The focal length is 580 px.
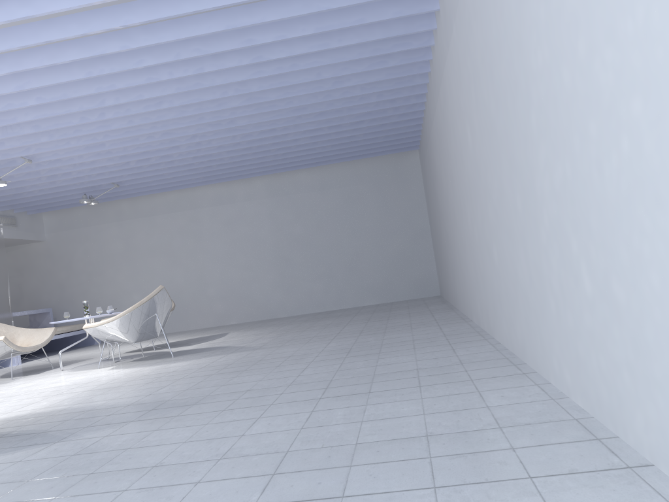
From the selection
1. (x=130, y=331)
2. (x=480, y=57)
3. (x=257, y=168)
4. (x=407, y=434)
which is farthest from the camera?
(x=257, y=168)

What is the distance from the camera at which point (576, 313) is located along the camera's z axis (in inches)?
77.7

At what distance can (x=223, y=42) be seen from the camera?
14.8 feet

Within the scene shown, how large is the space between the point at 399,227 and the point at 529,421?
8.07 m

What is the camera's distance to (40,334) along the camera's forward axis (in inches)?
267

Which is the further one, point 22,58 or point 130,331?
point 130,331

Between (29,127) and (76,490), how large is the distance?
16.0ft

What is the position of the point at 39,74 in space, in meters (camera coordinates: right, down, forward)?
(-2.39, -1.43, 4.70)

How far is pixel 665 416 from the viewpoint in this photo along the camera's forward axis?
4.50 feet

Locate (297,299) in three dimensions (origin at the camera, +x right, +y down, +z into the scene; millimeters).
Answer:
(-648, 844, 10179)

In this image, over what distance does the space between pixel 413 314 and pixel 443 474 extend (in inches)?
209

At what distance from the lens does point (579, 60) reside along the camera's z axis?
62.3 inches

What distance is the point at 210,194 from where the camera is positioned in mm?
10409

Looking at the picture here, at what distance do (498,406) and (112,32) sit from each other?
3746mm

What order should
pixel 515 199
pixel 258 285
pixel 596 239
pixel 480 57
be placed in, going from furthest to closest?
pixel 258 285 > pixel 480 57 > pixel 515 199 > pixel 596 239

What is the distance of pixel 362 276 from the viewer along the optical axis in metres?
10.1

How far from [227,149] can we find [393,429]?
6.18m

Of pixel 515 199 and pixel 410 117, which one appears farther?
pixel 410 117

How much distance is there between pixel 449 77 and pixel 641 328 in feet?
10.8

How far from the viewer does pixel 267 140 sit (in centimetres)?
769

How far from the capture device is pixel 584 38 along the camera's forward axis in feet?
5.00

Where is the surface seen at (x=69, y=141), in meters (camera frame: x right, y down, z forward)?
(-2.98, -1.23, 6.52)

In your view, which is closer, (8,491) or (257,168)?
(8,491)
